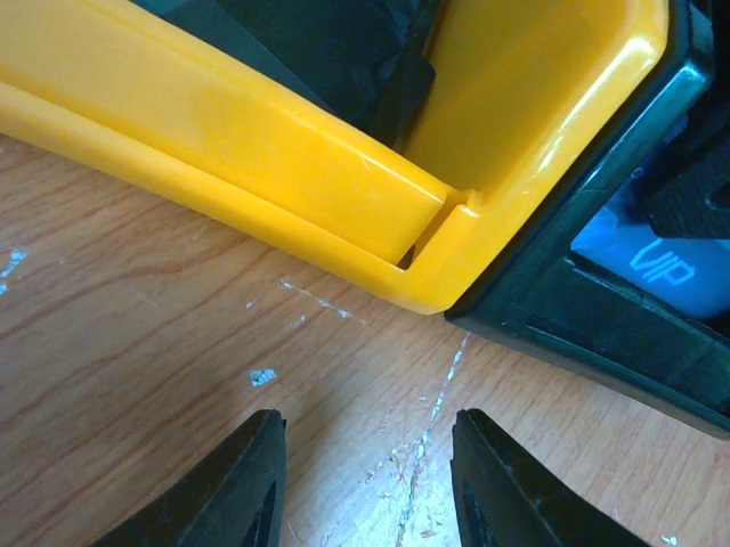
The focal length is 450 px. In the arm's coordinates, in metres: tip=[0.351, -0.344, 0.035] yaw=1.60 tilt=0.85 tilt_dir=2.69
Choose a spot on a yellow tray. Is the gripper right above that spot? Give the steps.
Yellow tray: pixel (107, 86)
Spot straight below the gripper: (328, 433)
Offset right in the image ≈ -0.056 m
Offset up in the image ≈ 0.057 m
Image right, in the arm's axes = (cos(yaw), sin(yaw)) = (cos(1.60), sin(1.60)) = (-0.029, 1.000)
Image up, in the arm's axes = (-sin(yaw), cos(yaw)) = (-1.000, -0.029)
Move = offset right * image right + offset up * image up = -0.056 * (-0.029, 1.000) + 0.057 * (-1.000, -0.029) = (-0.055, -0.058) m
Target = tip + move = (0.351, -0.344) + (-0.055, -0.058) = (0.296, -0.402) m
Length of the move = sqrt((-0.055)^2 + (-0.058)^2) = 0.080 m
Lined up (within 0.02 m)? 0.080 >= 0.02, so no
